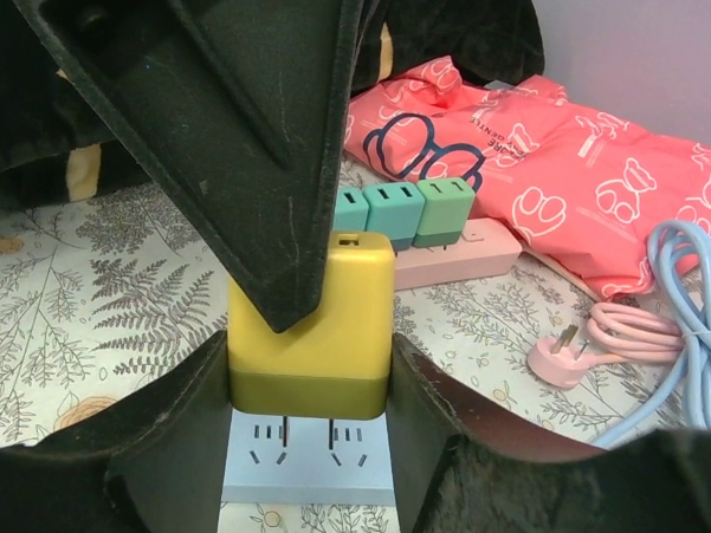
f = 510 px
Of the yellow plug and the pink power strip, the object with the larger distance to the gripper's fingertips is the pink power strip.
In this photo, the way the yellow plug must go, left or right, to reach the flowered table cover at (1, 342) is left.
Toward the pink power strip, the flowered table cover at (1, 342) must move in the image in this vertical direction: up.
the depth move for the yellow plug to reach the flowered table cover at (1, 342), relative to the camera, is farther
